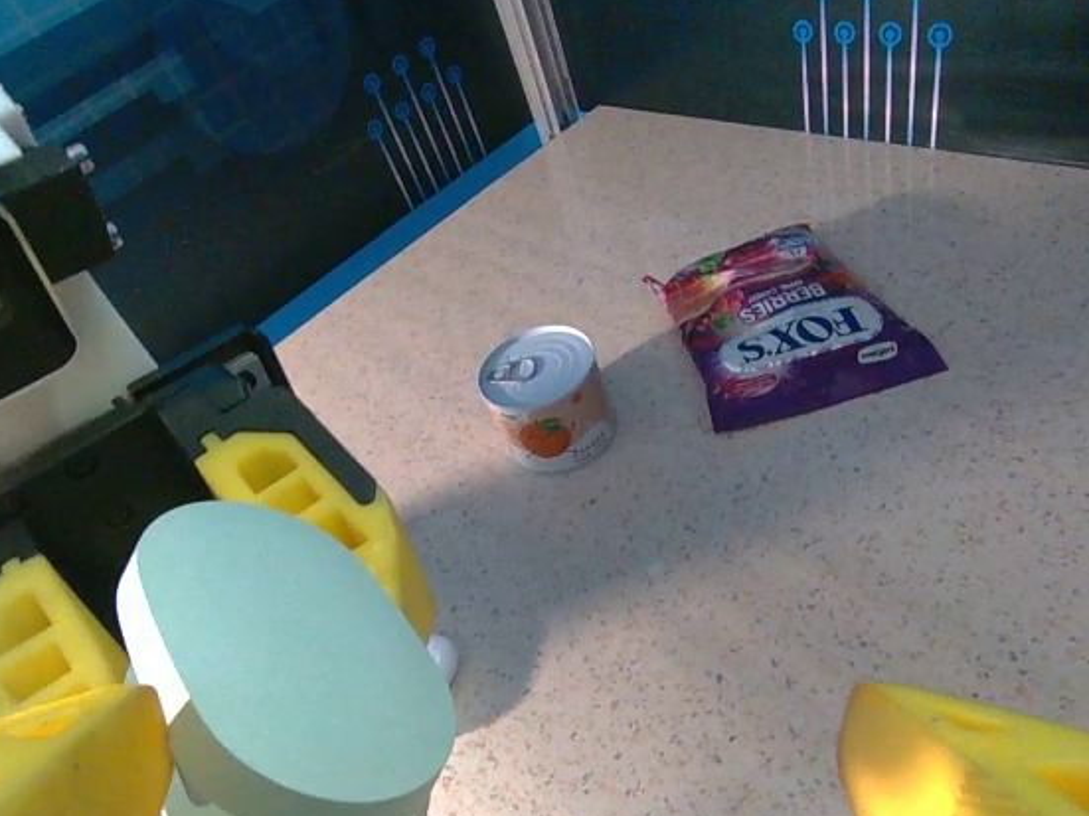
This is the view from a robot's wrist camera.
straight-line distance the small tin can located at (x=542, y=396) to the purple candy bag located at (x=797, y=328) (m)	0.16
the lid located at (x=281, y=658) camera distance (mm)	105
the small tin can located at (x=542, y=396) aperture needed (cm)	7
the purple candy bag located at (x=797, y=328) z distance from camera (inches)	18
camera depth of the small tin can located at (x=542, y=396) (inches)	18
